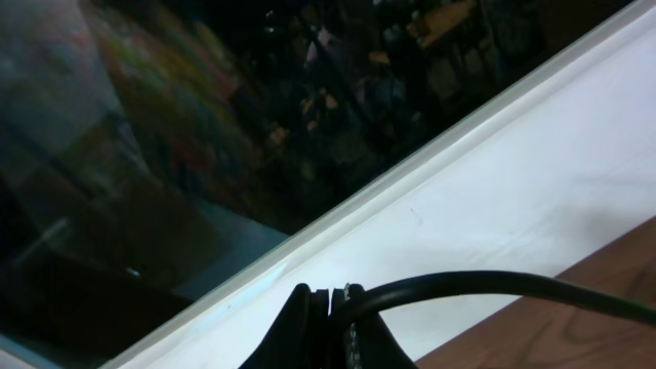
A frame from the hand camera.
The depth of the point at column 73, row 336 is 61.6 centimeters.
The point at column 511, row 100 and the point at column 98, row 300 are 78.0 centimeters apart.
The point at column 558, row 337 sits 56.9 centimeters from the camera.
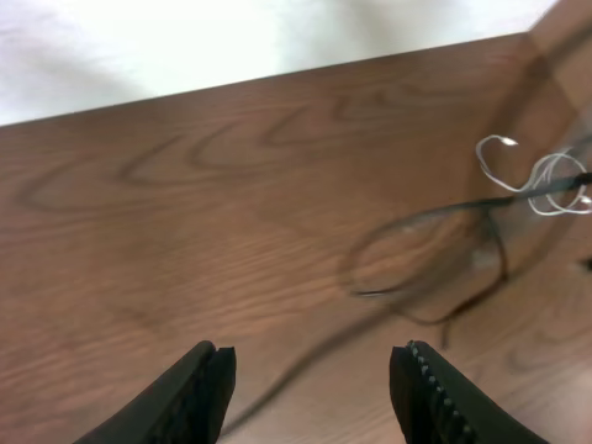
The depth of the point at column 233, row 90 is 60.9 centimeters.
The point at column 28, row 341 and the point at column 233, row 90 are 41.5 centimeters apart.
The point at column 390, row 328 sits 54.7 centimeters from the camera.
